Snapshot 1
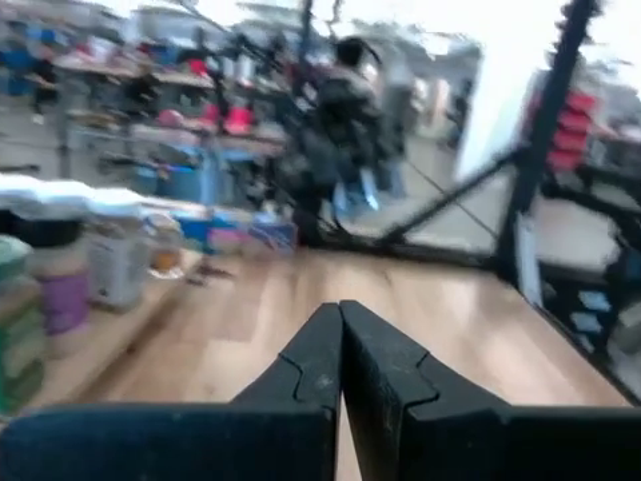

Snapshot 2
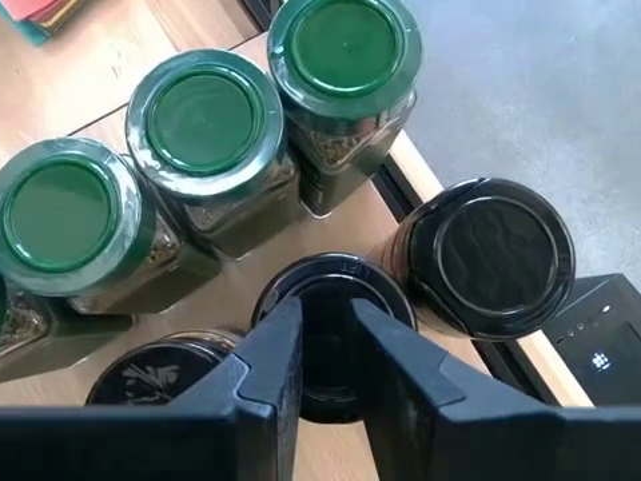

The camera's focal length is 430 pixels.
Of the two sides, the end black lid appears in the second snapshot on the right.
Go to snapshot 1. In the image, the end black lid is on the left.
